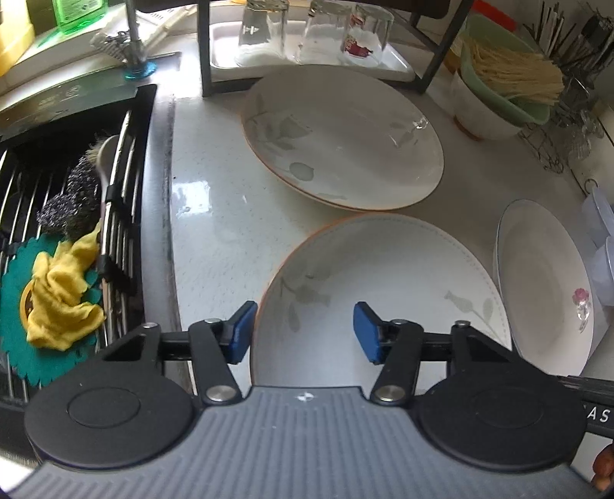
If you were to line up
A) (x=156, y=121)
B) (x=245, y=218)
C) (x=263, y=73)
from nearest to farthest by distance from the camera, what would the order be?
(x=245, y=218), (x=156, y=121), (x=263, y=73)

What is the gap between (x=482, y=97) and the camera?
0.252 m

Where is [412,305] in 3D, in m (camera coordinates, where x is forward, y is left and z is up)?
(0.194, -0.075, -0.046)

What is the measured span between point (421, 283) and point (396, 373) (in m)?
0.142

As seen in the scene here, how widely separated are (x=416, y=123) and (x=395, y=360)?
25.5 centimetres

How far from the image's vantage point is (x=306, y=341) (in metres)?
0.171

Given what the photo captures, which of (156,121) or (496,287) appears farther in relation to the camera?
(156,121)

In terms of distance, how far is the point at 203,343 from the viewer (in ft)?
0.275

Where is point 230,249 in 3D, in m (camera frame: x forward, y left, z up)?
(0.201, 0.054, -0.006)

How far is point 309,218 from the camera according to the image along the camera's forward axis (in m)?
0.224

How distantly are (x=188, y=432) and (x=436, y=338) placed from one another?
3.44 inches

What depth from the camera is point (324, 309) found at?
18.1cm

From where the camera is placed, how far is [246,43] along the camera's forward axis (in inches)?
10.94

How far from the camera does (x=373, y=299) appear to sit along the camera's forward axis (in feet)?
0.627

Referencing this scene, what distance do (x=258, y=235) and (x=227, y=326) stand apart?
0.111 metres

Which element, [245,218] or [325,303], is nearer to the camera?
[325,303]

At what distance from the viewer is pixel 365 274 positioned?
19.2cm

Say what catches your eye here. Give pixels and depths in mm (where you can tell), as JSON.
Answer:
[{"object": "pale counter", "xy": [215, 230], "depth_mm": 205}, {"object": "sink rack", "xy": [127, 184], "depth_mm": 230}, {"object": "yellow cloth", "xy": [61, 303]}, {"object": "green bowl", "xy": [510, 103], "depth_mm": 237}, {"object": "rose-patterned plate", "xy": [544, 291], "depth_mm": 237}]
